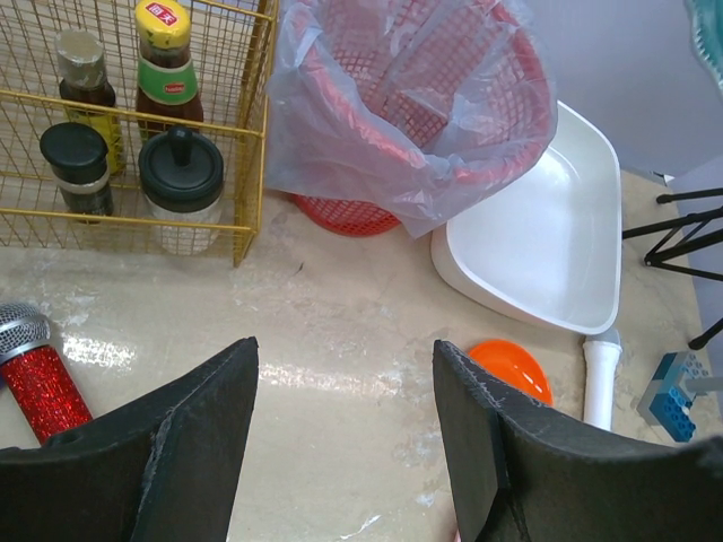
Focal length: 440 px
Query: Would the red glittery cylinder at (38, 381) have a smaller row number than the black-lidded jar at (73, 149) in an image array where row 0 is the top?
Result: no
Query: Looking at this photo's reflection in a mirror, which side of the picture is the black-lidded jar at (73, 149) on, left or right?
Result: right
